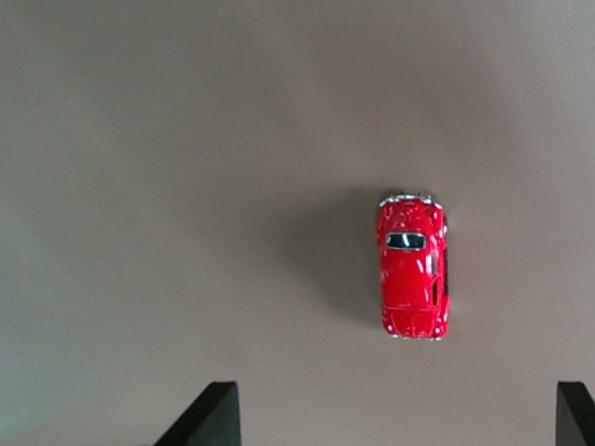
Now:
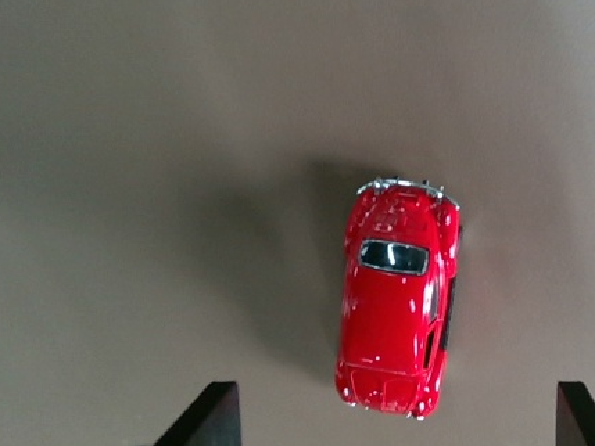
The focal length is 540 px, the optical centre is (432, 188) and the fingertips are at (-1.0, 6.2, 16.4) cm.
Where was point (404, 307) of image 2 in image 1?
[416, 270]
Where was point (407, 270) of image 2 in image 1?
[415, 248]
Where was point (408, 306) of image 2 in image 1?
[419, 269]
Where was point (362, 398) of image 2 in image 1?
[400, 330]
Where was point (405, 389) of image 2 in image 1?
[425, 321]
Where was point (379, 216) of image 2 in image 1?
[394, 218]
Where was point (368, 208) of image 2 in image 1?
[387, 214]
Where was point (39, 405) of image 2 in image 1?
[193, 365]
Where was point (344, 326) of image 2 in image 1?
[383, 287]
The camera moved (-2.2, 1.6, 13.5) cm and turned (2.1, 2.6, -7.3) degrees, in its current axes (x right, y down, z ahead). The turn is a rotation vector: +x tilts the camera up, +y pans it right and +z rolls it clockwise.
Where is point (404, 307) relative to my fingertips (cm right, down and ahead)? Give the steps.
Same point in image 1: (416, 270)
Lens distortion: small
With the camera's turn undone = (416, 270) rotated by (-2.1, -2.6, 7.3) degrees = (380, 286)
Parallax in x = 380 - 404 = -24 px
Pixels from centre = 380 - 432 = -52 px
Depth = (focal length × move right - pixels from centre × move ahead) / parallax = (540 × (-2.2) - (-52) × 13.5) / (-24) = (-1188 - (-702)) / (-24) = -486 / (-24) = 20.2 cm
Right of the camera = (x - centre x) × depth / focal length = (404 - 432) × 20.2 / 540 = -1.0 cm
Down from the camera = (y - centre y) × depth / focal length = (307 - 188) × 20.2 / 540 = 4.5 cm
From the fingertips = (right, down, depth) - fingertips = (-1.0, 4.5, 20.2) - (-1.0, 6.2, 16.4) = (0.0, -1.7, 3.8) cm
Would closing now pinch that exact spot? no
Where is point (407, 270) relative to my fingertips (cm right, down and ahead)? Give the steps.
Same point in image 1: (415, 248)
Lens distortion: small
With the camera's turn undone = (415, 248) rotated by (-2.1, -2.6, 7.3) degrees = (382, 264)
Parallax in x = 382 - 407 = -25 px
Pixels from centre = 382 - 432 = -50 px
Depth = (focal length × move right - pixels from centre × move ahead) / parallax = (540 × (-2.2) - (-50) × 13.5) / (-25) = (-1188 - (-675)) / (-25) = -513 / (-25) = 20.5 cm
Right of the camera = (x - centre x) × depth / focal length = (407 - 432) × 20.5 / 540 = -0.9 cm
Down from the camera = (y - centre y) × depth / focal length = (270 - 188) × 20.5 / 540 = 3.1 cm
From the fingertips = (right, down, depth) - fingertips = (-0.9, 3.1, 20.5) - (-1.0, 6.2, 16.4) = (0.1, -3.1, 4.1) cm
Would closing now pinch that exact spot? no
